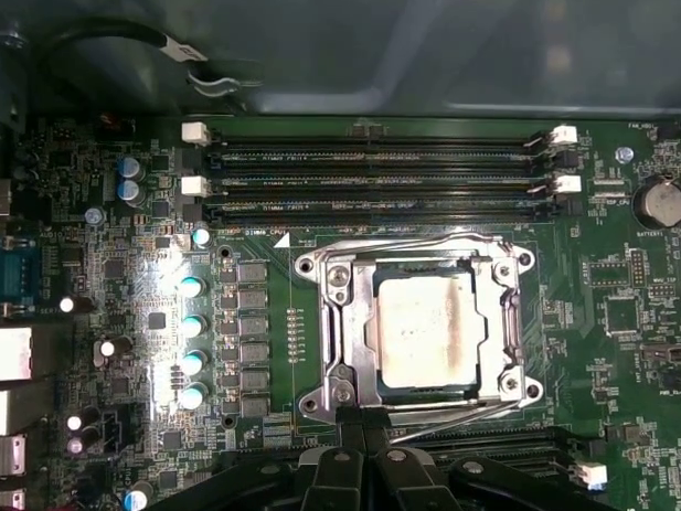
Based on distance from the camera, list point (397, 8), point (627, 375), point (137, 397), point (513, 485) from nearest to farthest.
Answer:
point (513, 485) → point (397, 8) → point (137, 397) → point (627, 375)

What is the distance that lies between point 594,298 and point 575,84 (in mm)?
92

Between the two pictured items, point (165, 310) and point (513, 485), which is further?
point (165, 310)

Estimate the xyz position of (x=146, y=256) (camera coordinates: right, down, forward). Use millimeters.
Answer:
(-77, 0, 172)

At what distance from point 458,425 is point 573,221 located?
103mm

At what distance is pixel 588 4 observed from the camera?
0.400 feet

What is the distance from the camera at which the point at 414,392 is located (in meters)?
0.18

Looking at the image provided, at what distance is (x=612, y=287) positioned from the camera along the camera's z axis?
7.70 inches

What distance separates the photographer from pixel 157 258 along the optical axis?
17.3cm

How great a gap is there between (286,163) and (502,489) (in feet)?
0.44

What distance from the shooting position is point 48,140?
0.563 feet

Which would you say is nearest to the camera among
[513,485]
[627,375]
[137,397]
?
[513,485]

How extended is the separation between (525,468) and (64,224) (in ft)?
0.69

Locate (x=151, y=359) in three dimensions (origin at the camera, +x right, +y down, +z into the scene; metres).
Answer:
(-0.074, 0.041, 0.169)

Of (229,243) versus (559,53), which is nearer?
(559,53)

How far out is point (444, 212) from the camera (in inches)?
7.34

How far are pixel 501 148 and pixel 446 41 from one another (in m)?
0.07

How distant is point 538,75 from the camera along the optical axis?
0.531 feet

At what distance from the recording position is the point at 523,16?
0.12m

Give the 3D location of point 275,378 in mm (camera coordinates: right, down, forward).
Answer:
(-26, 49, 174)

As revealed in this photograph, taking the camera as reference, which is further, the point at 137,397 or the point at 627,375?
the point at 627,375

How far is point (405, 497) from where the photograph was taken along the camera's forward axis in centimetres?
8.9

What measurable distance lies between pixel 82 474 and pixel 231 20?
6.68 inches
